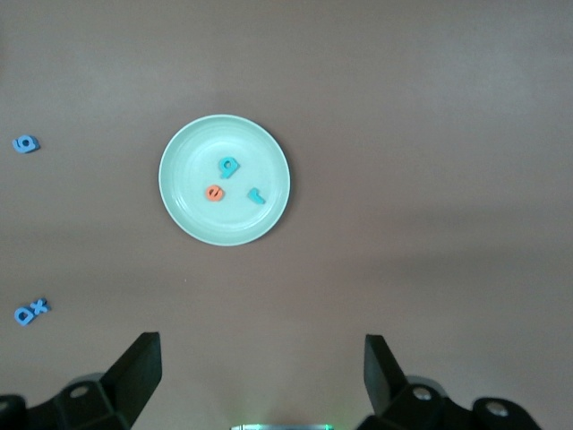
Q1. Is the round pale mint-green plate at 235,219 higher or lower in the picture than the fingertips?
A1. Higher

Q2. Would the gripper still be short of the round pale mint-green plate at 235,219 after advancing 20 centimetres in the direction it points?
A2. Yep

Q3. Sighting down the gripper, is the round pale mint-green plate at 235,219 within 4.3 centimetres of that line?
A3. Nope

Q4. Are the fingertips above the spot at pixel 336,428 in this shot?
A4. Yep

